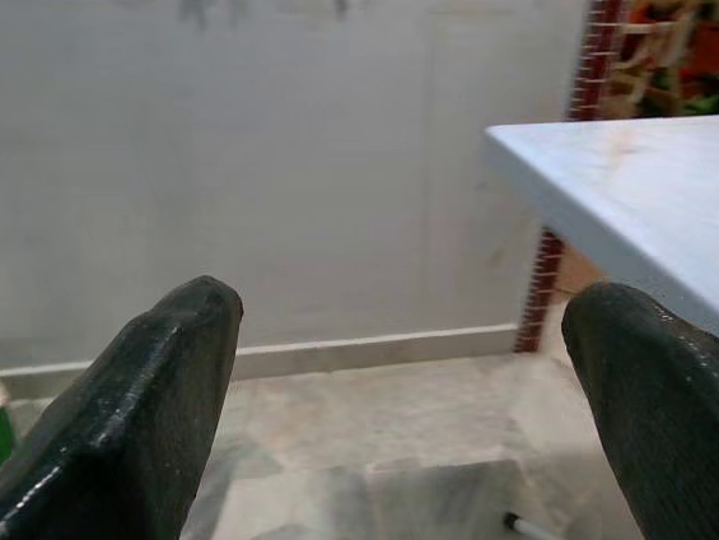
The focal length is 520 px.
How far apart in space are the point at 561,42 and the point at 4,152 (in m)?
1.067

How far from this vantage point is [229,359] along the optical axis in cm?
9.9

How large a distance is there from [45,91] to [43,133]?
7.5 centimetres

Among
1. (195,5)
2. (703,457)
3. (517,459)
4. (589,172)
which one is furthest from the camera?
(517,459)

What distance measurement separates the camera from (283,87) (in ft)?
3.181

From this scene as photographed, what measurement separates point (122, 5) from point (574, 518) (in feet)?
3.998

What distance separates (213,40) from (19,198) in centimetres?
47.7

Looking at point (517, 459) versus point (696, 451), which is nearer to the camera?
point (696, 451)

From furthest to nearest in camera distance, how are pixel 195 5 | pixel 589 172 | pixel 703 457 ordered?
1. pixel 195 5
2. pixel 589 172
3. pixel 703 457

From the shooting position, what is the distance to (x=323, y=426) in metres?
1.155

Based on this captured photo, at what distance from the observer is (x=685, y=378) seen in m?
0.068

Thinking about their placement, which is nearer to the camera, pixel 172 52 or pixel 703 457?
pixel 703 457

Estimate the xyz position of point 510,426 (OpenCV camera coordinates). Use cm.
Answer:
(33.9, 34.8, 116.2)

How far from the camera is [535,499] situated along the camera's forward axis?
3.300ft

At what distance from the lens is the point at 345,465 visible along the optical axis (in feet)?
3.500

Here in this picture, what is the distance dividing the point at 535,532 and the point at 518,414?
31.1 cm

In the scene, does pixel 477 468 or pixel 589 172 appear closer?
pixel 589 172

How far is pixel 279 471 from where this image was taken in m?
1.053

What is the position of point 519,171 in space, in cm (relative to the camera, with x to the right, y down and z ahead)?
(17.6, -10.8, 56.9)

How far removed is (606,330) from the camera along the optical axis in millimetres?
87

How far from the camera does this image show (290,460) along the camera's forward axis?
107.7cm

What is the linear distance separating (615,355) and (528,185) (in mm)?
496

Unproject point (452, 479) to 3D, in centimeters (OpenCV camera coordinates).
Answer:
(18.7, 42.0, 104.3)
